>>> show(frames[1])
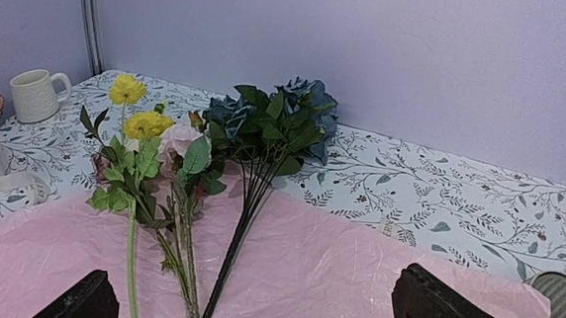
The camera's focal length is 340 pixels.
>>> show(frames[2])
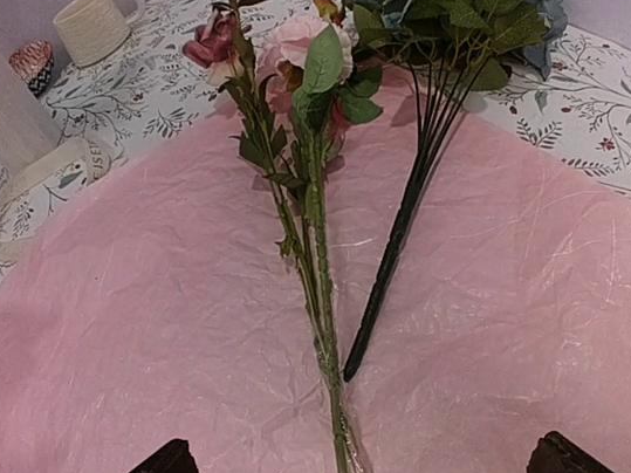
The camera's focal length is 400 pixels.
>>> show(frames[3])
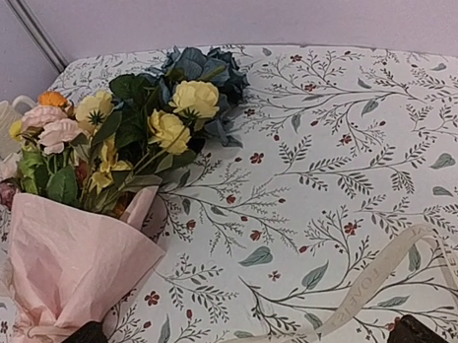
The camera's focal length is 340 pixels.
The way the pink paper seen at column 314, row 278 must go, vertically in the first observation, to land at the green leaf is up.
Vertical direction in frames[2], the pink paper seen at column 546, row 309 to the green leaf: up.
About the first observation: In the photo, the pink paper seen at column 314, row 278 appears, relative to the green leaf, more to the right.
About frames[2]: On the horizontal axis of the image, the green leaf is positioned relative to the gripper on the left.
